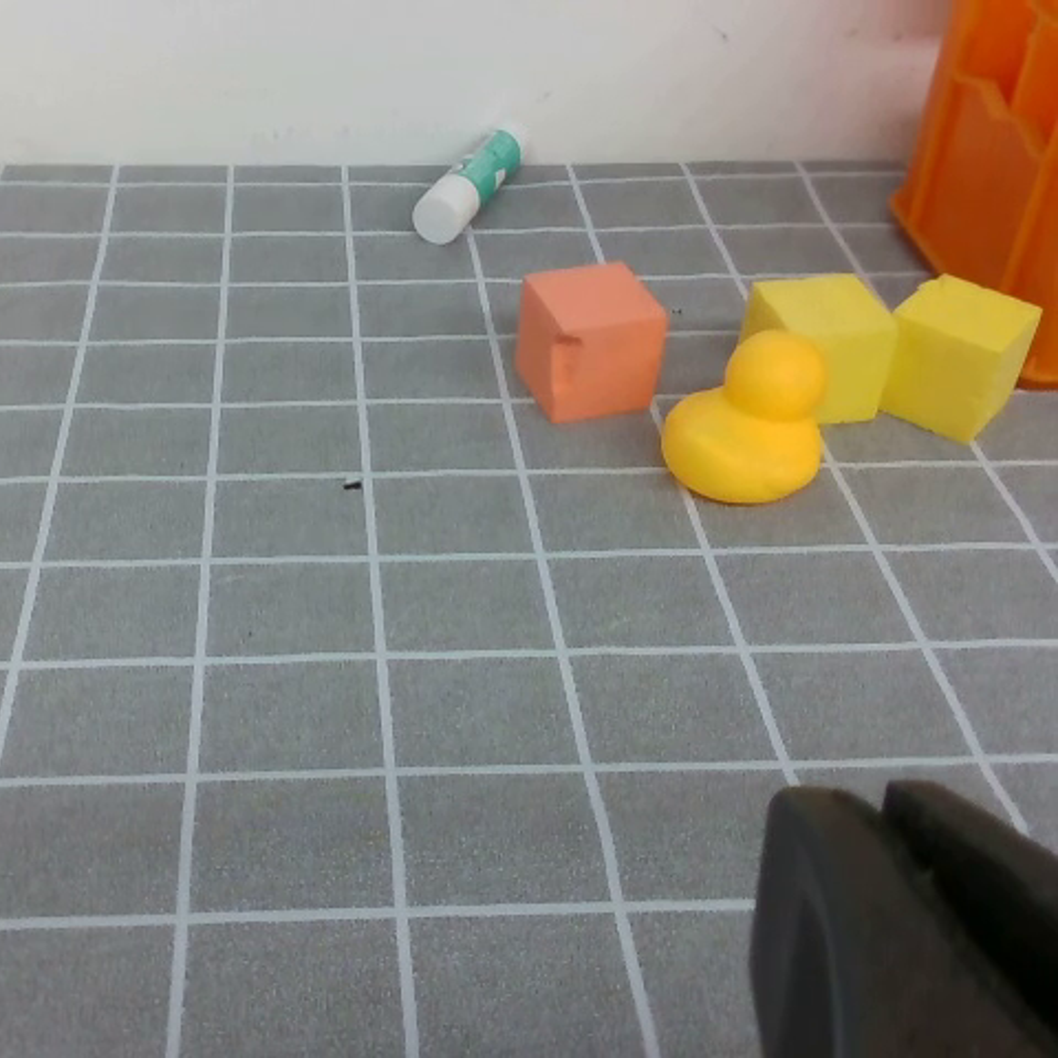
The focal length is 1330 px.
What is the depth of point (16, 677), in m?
0.363
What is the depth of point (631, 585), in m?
0.387
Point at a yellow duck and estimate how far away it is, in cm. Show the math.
Position in the image: (741, 441)
Edge pixels: (738, 503), (747, 341)
Size in pixels = sqrt((747 - 738)^2 + (503 - 341)^2) = 162 px
Physical size: about 5.0 cm
Distance = focal length * physical size / size in pixels = 1330 * 5.0 / 162 = 41.0 cm
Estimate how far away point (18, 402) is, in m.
0.459
